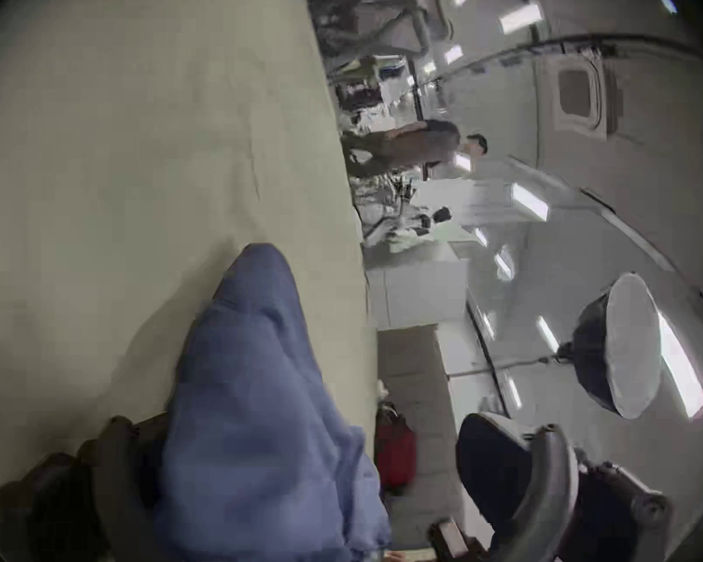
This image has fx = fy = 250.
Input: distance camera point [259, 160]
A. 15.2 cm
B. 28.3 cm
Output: A
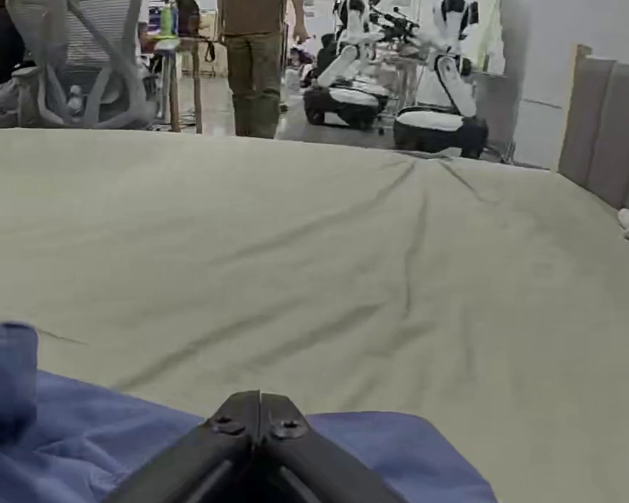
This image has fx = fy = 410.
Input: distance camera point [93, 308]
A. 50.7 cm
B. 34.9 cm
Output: B
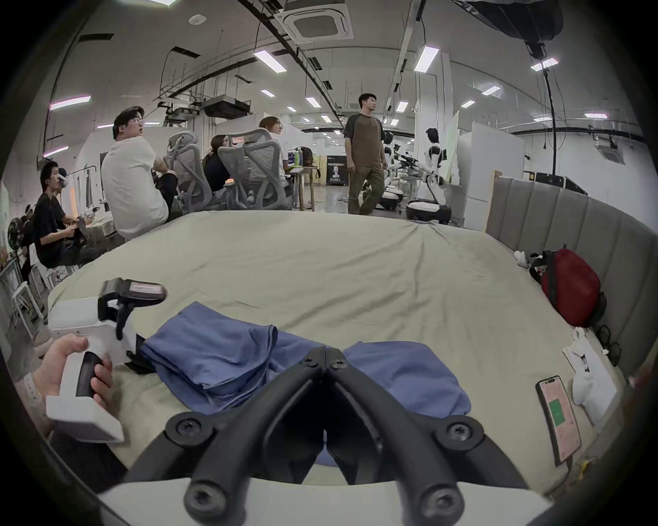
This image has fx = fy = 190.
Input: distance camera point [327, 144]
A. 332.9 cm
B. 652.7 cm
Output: B
